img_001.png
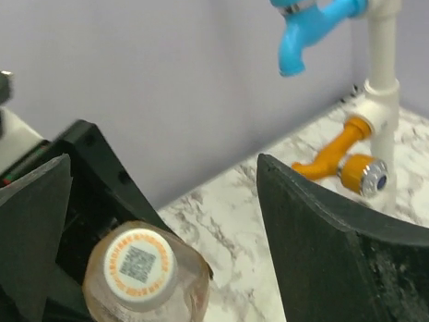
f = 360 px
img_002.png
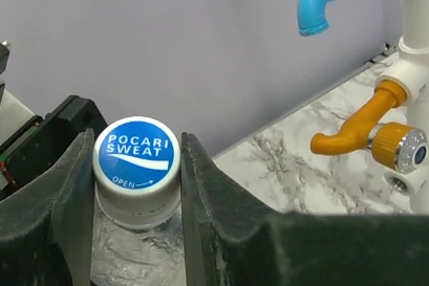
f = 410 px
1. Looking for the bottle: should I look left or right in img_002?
Left.
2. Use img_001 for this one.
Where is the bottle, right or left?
Left.
